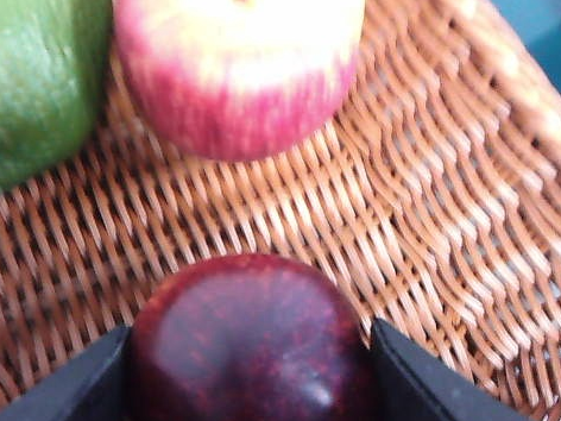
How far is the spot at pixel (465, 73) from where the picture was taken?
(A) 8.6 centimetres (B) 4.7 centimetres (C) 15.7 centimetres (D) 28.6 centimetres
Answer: C
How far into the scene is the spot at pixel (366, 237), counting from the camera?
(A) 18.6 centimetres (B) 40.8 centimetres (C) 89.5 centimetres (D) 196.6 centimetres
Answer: A
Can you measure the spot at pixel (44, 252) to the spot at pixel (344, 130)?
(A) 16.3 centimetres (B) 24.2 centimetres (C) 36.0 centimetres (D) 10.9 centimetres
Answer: D
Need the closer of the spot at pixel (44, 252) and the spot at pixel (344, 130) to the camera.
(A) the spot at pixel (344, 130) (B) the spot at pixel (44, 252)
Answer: B
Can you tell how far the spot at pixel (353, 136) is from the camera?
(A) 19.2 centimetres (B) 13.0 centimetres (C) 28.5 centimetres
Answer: A
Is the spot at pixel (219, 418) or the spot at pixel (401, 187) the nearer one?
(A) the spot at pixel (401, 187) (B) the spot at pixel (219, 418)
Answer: B
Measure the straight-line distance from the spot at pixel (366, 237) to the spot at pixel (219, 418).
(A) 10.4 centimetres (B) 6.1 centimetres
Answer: A
